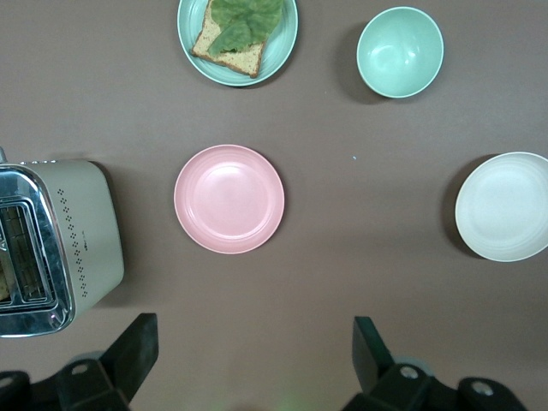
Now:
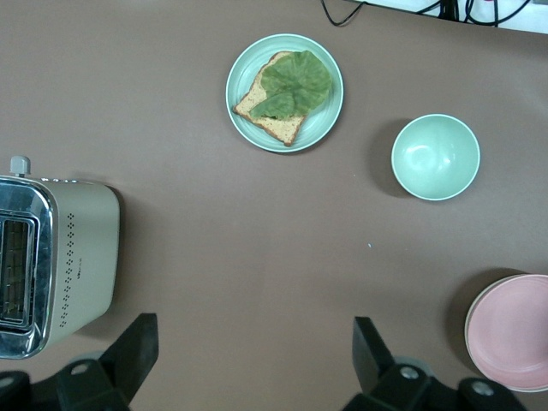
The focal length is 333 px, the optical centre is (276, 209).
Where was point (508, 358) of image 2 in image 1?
[500, 230]
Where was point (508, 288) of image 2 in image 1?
[490, 167]
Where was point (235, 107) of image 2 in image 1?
[193, 49]
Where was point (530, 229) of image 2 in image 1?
[503, 106]
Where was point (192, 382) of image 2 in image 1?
[219, 323]
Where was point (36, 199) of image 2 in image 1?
[21, 181]
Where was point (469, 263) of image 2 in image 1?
[451, 152]
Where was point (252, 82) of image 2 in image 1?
[202, 19]
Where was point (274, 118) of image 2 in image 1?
[234, 51]
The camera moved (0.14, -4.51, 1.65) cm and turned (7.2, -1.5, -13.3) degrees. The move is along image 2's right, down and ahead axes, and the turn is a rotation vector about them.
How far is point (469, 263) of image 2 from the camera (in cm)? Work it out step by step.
In image 1: (451, 152)
Lens distortion: small
With the camera's turn undone = (451, 152) rotated by (-7.2, 1.5, 13.3) degrees = (465, 236)
Disparity in y = 236 − 263 = -27 px
Pixels from centre = 236 − 209 = 27 px
Depth = (focal length × move down − pixels from centre × move ahead) / disparity = (333 × (-4.51) − 27 × 1.65) / (-27) = (-1501.83 − 44.55) / (-27) = -1546.38 / (-27) = 57.3 cm
